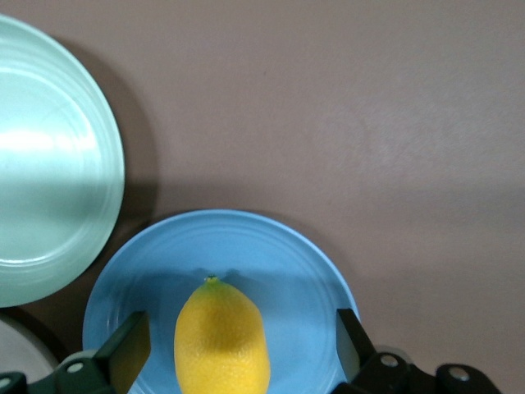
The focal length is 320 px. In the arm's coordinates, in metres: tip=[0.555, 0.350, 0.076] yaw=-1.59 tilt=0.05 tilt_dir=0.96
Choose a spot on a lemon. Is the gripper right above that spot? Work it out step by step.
Lemon: pixel (221, 338)
Where the gripper would land: (253, 272)
Gap right in the picture ≈ -0.015 m
Gap up in the picture ≈ -0.022 m
Picture right, in the arm's axes = (cos(yaw), sin(yaw)) = (cos(-1.59), sin(-1.59)) = (-0.019, -1.000)
Picture up, in the arm's axes = (-sin(yaw), cos(yaw)) = (1.000, -0.019)
Move = gap right × picture right + gap up × picture up = -0.015 × (-0.019, -1.000) + (-0.022) × (1.000, -0.019) = (-0.022, 0.015) m
New position = tip + move = (0.555, 0.350) + (-0.022, 0.015) = (0.533, 0.365) m
Length of the move = √((-0.022)² + 0.015²) = 0.027 m
Lined up (within 0.02 m)? 0.027 ≥ 0.02, so no
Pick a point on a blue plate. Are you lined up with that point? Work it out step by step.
Blue plate: pixel (271, 246)
Where the gripper would land: (253, 272)
Gap right in the picture ≈ 0.014 m
Gap up in the picture ≈ 0.020 m
Picture right, in the arm's axes = (cos(yaw), sin(yaw)) = (cos(-1.59), sin(-1.59)) = (-0.019, -1.000)
Picture up, in the arm's axes = (-sin(yaw), cos(yaw)) = (1.000, -0.019)
Move = gap right × picture right + gap up × picture up = 0.014 × (-0.019, -1.000) + 0.020 × (1.000, -0.019) = (0.020, -0.014) m
New position = tip + move = (0.555, 0.350) + (0.020, -0.014) = (0.575, 0.336) m
Length of the move = √(0.020² + (-0.014)²) = 0.024 m
Lined up (within 0.02 m)? 0.024 ≥ 0.02, so no
